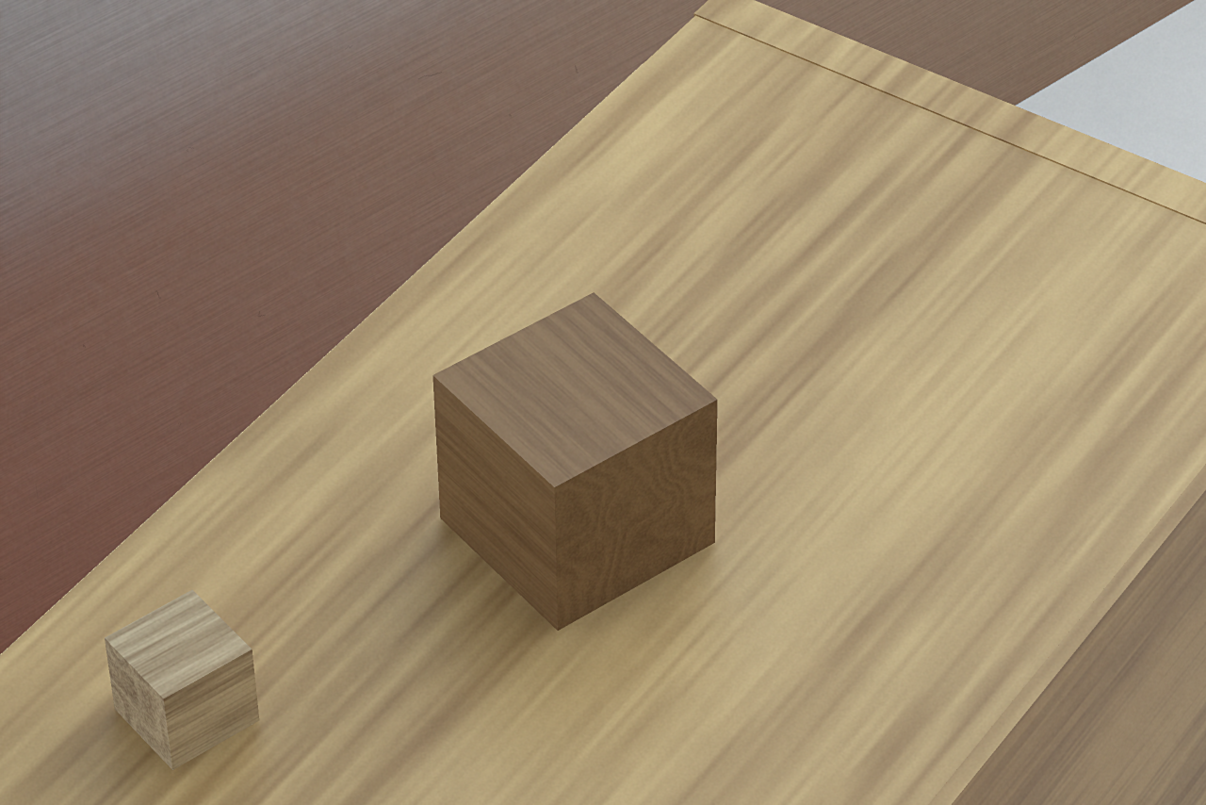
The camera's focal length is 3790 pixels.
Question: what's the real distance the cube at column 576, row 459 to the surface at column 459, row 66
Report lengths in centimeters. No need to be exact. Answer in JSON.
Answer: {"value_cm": 65}

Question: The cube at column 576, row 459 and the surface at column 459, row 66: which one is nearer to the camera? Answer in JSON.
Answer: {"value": "cube at column 576, row 459"}

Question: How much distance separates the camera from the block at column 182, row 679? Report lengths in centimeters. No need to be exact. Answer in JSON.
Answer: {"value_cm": 80}

